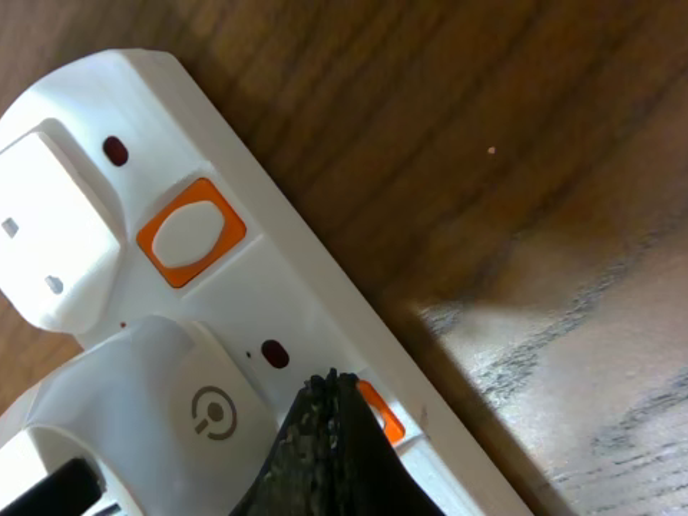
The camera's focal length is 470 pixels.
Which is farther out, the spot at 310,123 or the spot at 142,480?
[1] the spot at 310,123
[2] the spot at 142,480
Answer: [1]
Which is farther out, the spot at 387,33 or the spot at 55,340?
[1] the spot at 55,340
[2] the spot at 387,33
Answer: [1]
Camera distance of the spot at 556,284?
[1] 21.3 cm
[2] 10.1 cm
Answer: [2]
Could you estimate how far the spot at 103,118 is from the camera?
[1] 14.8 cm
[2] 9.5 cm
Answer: [2]
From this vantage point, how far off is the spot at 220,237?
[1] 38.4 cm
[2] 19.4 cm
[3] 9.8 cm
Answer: [3]
